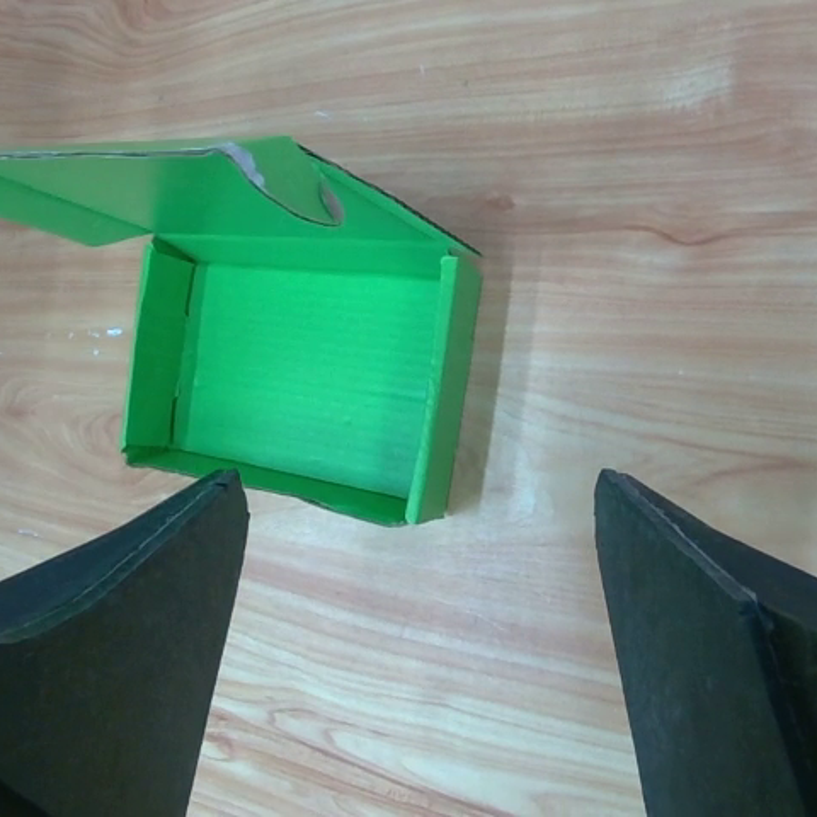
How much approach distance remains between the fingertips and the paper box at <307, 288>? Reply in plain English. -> The gripper's remaining advance to be level with the paper box at <307, 288> is 12.1 cm.
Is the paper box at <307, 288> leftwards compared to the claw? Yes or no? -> yes
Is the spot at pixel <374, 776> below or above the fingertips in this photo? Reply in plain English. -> The spot at pixel <374, 776> appears below the fingertips in the photo.
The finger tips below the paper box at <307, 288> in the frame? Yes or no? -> Yes.
